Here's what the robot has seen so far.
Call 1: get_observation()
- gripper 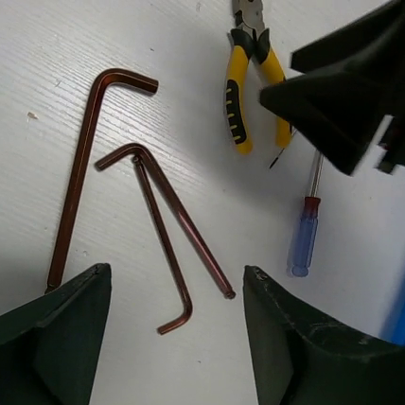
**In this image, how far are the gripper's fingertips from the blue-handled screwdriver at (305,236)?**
~22.2 cm.

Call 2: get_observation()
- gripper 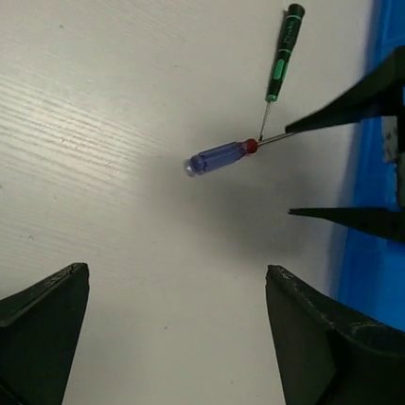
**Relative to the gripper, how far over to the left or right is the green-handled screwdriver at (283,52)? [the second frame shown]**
Right by 9.7 cm.

